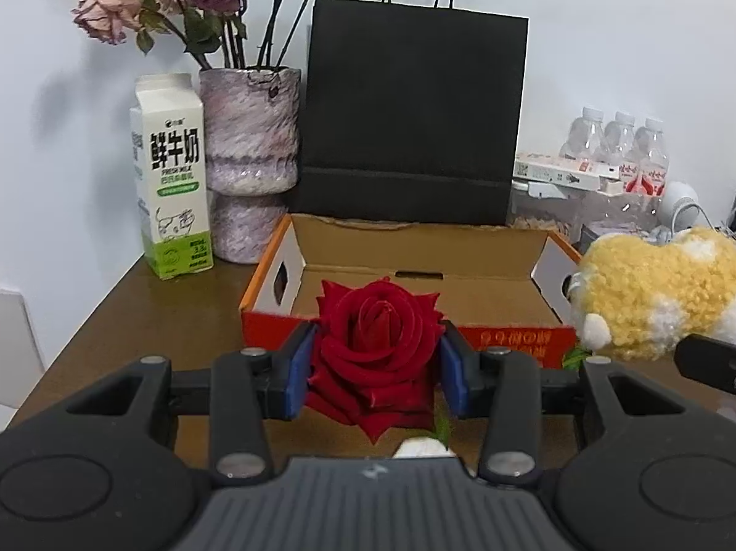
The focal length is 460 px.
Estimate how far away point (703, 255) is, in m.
0.165
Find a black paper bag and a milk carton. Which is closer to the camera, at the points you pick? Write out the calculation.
Black paper bag: at (411, 101), depth ≈ 51.2 cm
Milk carton: at (168, 125), depth ≈ 45.2 cm
Comparison: 45.2 < 51.2
Closer: milk carton
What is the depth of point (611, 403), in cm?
7.5
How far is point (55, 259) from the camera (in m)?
0.656
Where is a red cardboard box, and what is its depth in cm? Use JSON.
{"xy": [497, 281], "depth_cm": 55.9}
